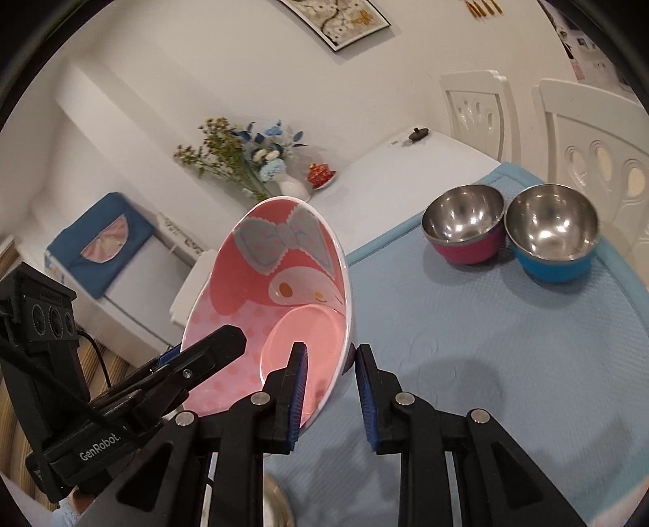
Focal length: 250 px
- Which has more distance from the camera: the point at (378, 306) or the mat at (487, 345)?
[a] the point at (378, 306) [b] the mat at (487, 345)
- a
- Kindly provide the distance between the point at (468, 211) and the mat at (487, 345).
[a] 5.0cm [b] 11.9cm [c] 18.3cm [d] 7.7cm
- c
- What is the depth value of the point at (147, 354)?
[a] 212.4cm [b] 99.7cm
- b
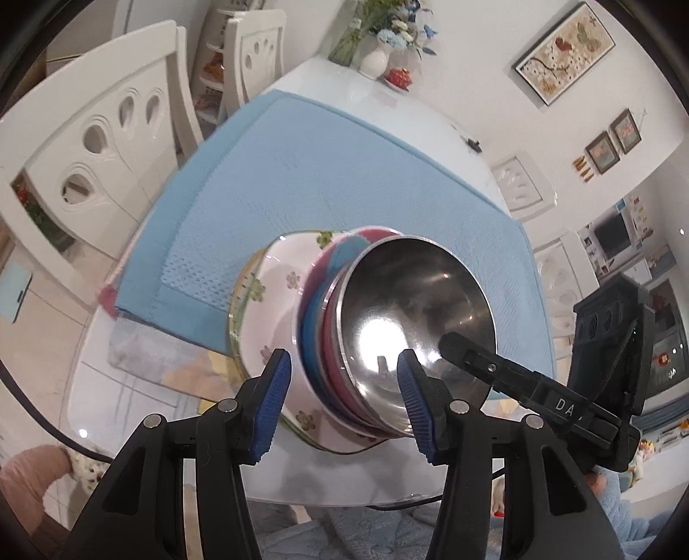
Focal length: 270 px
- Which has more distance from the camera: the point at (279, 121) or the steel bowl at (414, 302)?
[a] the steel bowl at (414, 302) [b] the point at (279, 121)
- b
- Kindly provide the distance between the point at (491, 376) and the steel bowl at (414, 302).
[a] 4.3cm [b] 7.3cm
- b
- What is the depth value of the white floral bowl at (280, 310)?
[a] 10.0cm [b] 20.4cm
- b
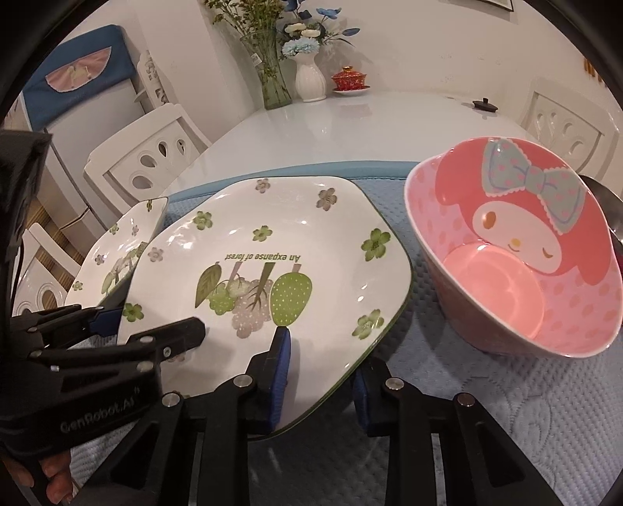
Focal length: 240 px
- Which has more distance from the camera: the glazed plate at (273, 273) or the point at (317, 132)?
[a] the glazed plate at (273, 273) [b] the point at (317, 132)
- b
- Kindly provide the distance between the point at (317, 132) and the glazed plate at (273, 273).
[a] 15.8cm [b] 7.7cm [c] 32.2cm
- c
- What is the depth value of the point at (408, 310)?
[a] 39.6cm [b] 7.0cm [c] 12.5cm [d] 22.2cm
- c
